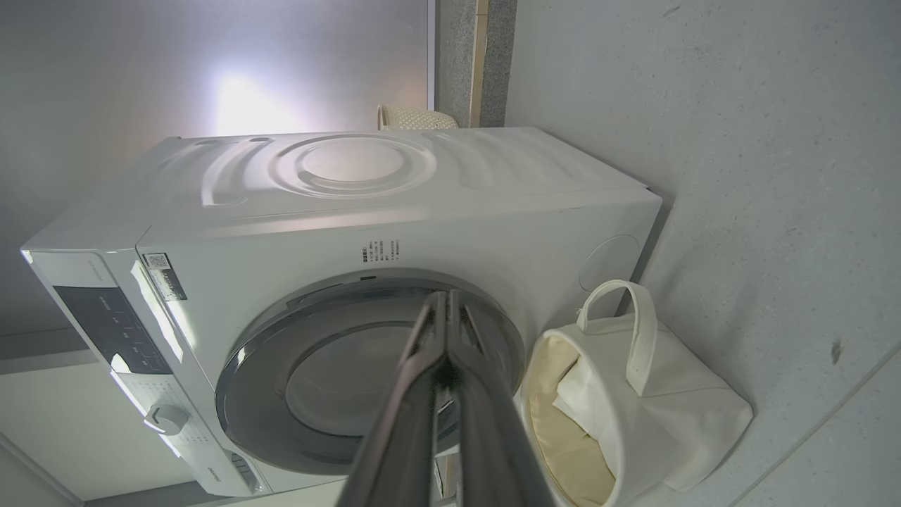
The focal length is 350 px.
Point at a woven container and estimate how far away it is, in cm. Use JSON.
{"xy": [412, 118], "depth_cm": 91.0}
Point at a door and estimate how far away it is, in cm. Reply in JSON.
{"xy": [267, 394], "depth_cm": 48.4}
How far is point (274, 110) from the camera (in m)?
1.018
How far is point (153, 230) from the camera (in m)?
0.353
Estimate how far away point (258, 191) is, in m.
0.435
